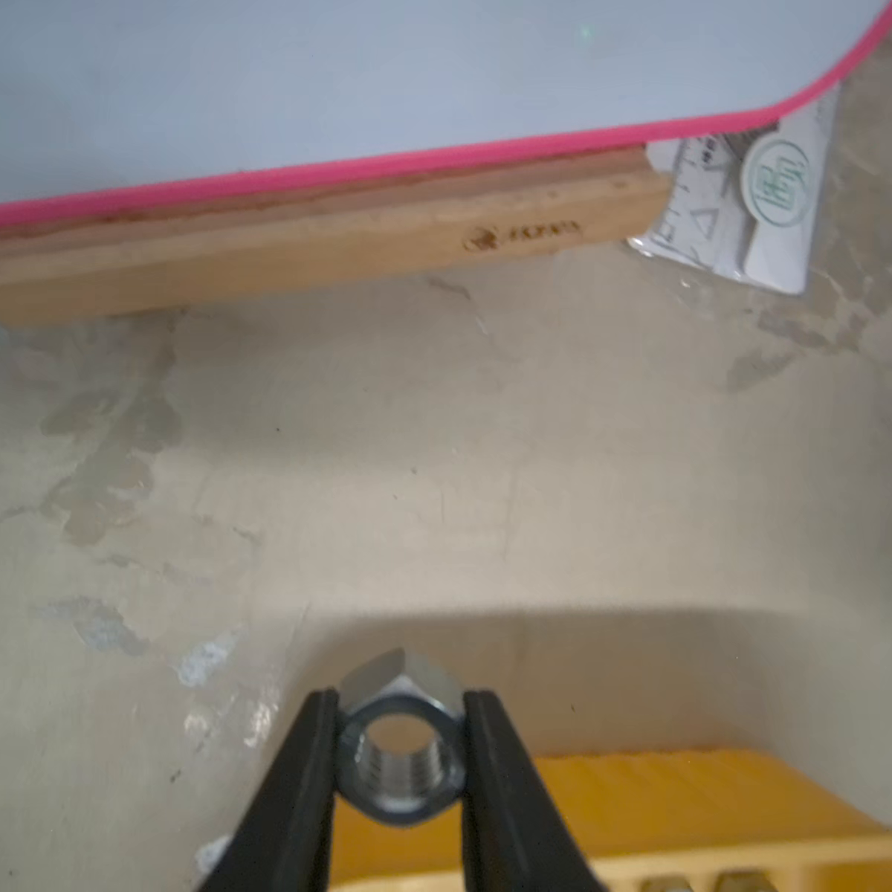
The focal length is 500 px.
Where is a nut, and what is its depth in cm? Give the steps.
Position in the image: (401, 788)
Edge pixels: (338, 737), (462, 737)
Span in pixels = 462 − 338 = 124 px
Real span ≈ 2.1 cm
Distance = focal length × real span / span in pixels = 500 × 2.1 / 124 = 8.5 cm
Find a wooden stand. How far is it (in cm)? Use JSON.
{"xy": [178, 255], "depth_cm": 12.7}
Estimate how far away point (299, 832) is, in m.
0.065
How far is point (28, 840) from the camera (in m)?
0.177
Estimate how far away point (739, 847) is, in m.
0.143
